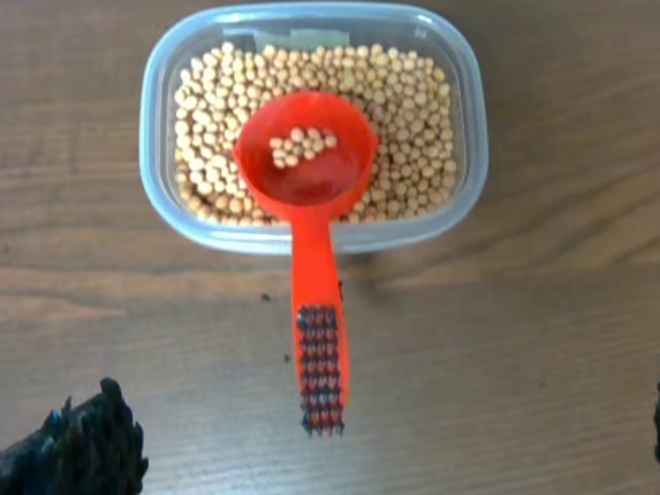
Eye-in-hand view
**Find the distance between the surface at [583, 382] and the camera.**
0.294 m

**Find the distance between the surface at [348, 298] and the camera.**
0.303 m

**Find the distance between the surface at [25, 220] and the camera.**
0.313 m

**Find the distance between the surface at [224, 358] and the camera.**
0.299 m

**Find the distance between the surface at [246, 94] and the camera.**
0.265 m

